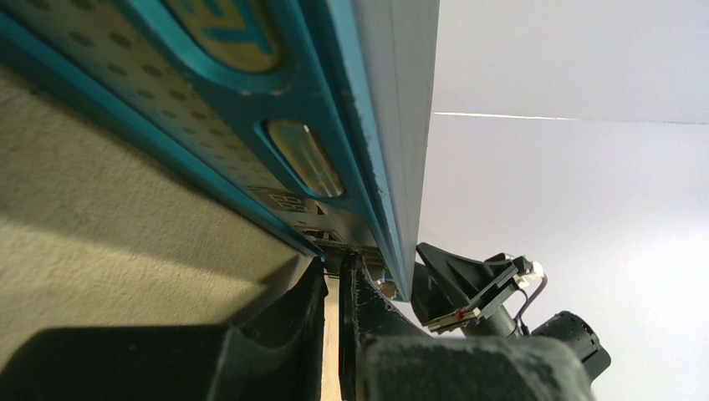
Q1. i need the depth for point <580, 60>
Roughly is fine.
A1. 56 cm from the camera.

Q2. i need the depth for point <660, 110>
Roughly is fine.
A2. 63 cm from the camera.

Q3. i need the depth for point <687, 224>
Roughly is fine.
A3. 62 cm from the camera.

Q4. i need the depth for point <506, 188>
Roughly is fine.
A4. 69 cm from the camera.

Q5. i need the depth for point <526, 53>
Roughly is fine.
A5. 57 cm from the camera.

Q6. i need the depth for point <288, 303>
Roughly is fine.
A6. 10 cm from the camera.

